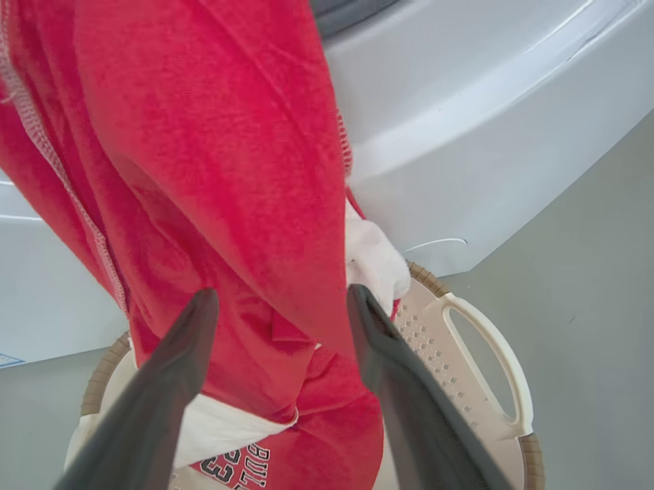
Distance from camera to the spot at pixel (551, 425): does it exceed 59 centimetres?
no

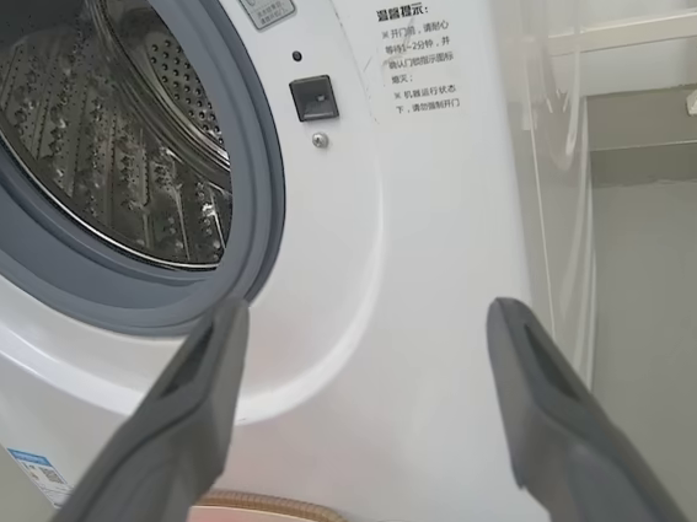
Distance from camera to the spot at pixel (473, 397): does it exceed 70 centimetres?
no

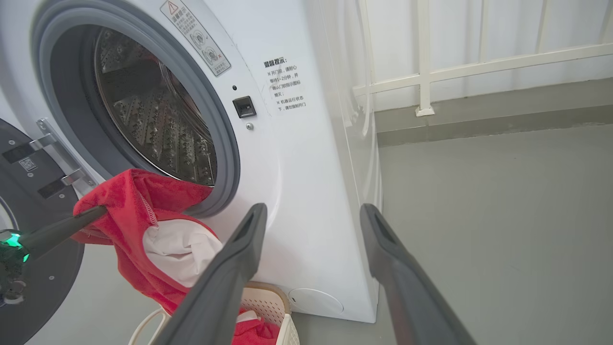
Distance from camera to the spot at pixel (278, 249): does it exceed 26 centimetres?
yes

